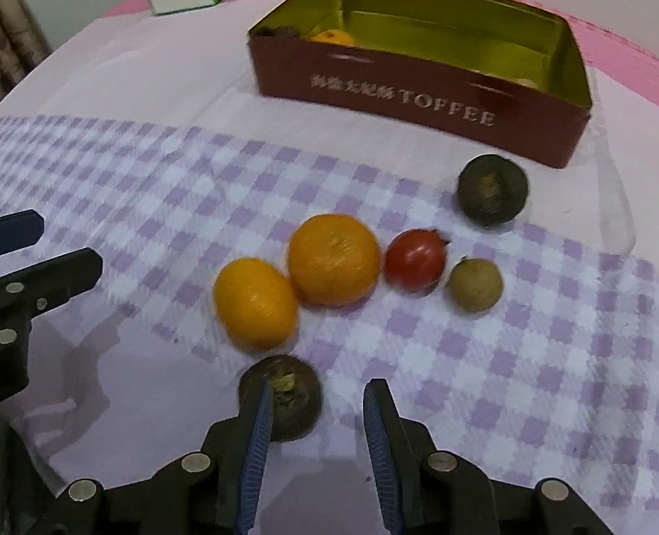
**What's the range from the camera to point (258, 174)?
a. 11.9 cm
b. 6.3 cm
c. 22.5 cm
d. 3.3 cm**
c. 22.5 cm

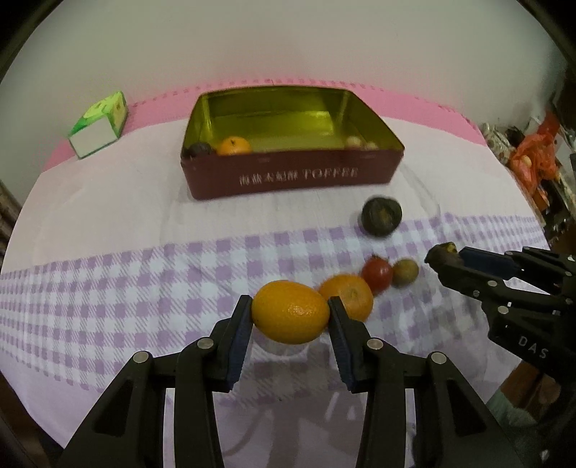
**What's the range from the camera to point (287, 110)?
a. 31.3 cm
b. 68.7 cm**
a. 31.3 cm

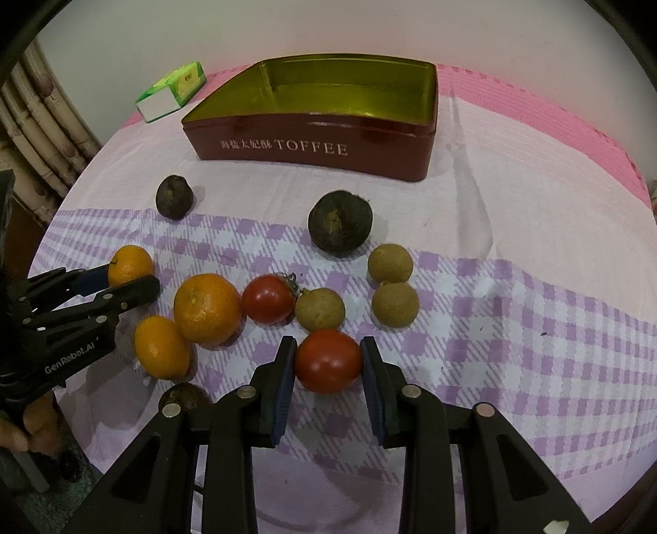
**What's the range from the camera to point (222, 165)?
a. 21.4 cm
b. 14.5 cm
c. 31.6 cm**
a. 21.4 cm

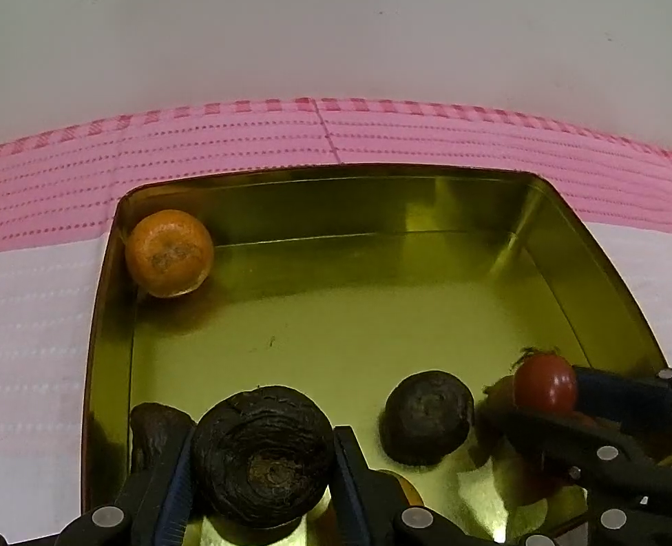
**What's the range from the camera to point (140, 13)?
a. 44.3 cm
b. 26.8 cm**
b. 26.8 cm

